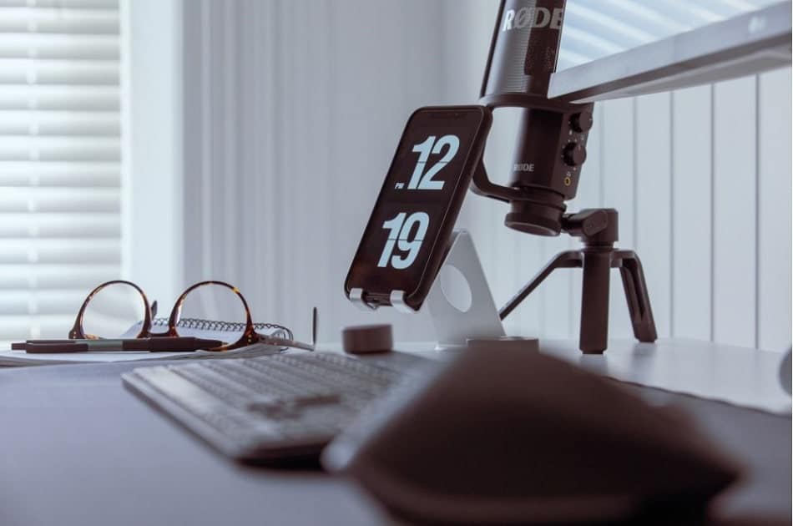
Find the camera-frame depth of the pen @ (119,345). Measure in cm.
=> It's 88.7 cm away.
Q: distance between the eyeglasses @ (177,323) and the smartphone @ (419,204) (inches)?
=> They're about 7.8 in apart.
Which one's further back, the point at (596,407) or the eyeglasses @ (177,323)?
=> That's the eyeglasses @ (177,323).
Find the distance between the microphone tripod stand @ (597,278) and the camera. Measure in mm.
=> About 940 mm from the camera.
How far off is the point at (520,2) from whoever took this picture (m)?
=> 0.965 m or so.
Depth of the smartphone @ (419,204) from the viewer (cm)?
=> About 91.6 cm from the camera.
